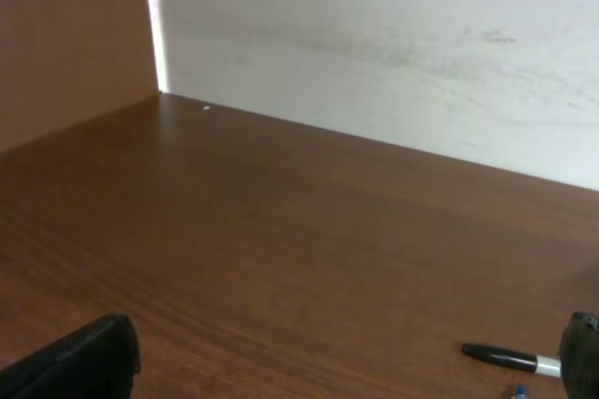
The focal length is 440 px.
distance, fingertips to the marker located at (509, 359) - 25.9 centimetres
